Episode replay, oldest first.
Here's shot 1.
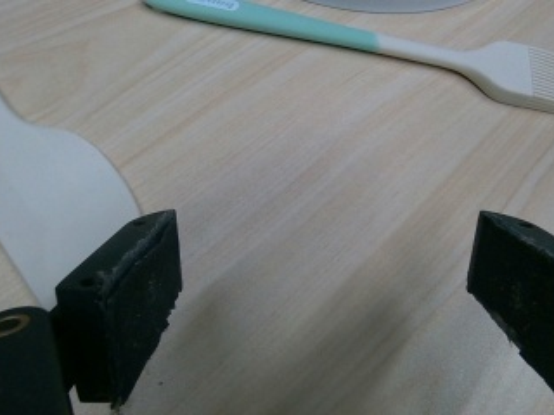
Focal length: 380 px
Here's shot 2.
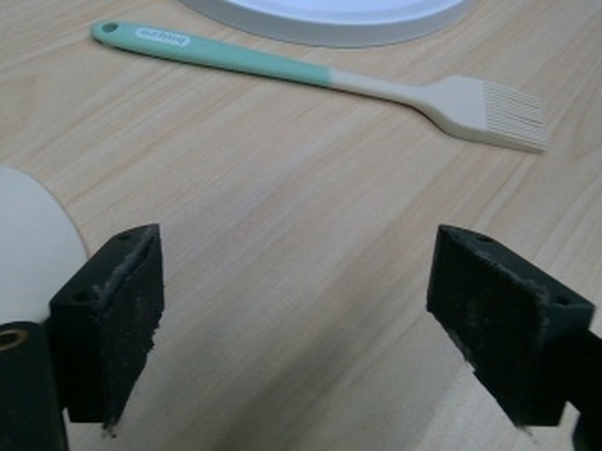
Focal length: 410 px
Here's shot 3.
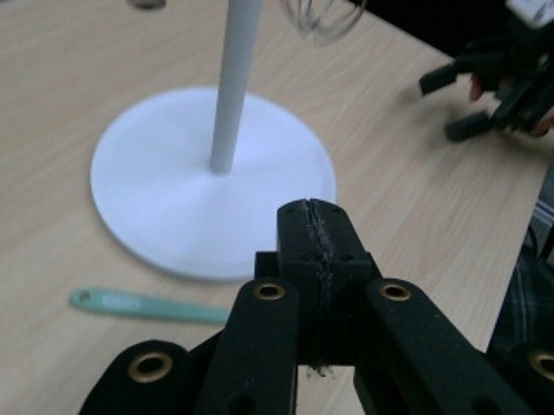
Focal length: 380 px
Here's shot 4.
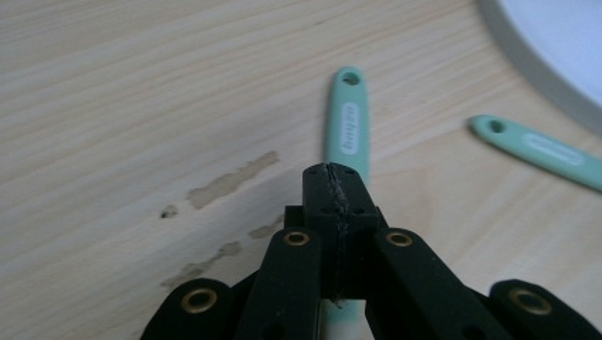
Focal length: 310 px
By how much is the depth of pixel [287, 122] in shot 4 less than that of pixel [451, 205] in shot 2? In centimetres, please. 3.0cm
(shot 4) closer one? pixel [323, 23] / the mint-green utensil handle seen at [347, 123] the mint-green utensil handle seen at [347, 123]
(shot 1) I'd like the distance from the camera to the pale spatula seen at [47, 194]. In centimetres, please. approximately 13.2cm
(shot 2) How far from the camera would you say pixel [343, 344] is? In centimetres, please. approximately 13.2cm
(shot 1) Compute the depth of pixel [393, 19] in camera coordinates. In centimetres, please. approximately 17.9cm
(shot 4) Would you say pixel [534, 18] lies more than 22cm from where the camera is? no
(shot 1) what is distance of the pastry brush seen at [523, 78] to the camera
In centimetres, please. approximately 15.6cm
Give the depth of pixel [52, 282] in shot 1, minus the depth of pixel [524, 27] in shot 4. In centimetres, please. -3.5cm
